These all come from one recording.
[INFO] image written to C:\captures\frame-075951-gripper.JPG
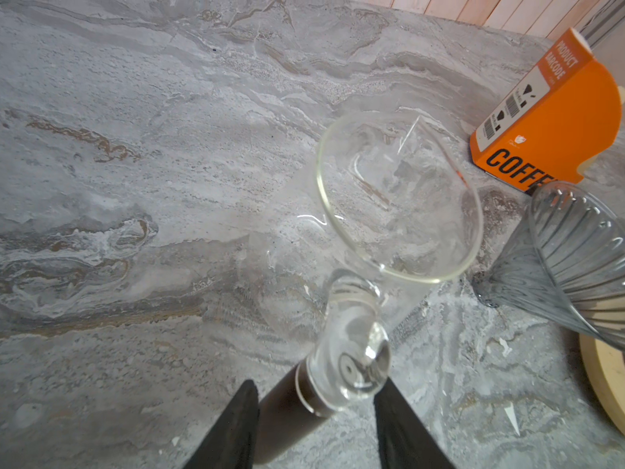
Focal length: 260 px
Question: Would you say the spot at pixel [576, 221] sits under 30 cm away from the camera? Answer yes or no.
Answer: yes

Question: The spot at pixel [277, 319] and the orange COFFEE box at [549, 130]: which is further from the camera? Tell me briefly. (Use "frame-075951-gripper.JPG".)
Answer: It's the orange COFFEE box at [549, 130].

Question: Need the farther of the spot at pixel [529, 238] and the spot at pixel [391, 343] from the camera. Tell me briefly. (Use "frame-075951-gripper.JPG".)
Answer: the spot at pixel [391, 343]

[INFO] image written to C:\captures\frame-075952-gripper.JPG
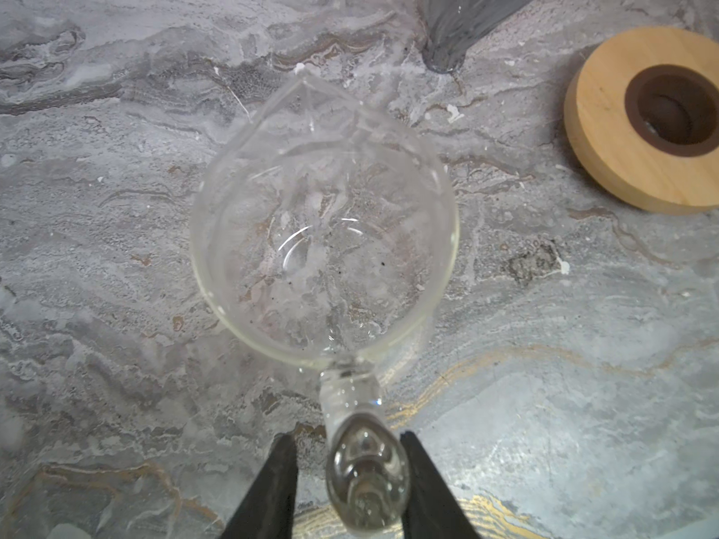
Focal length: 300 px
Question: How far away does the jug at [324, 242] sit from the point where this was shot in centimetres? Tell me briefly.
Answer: Roughly 20.0 cm from the viewpoint.

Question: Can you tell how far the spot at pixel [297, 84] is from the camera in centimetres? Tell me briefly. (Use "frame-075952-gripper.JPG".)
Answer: About 22.6 cm from the camera.

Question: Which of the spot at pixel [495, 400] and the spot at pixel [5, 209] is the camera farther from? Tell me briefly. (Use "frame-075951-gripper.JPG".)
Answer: The spot at pixel [495, 400], by depth.

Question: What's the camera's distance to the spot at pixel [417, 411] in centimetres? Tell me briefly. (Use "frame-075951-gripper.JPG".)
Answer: I'd estimate 18.1 cm.

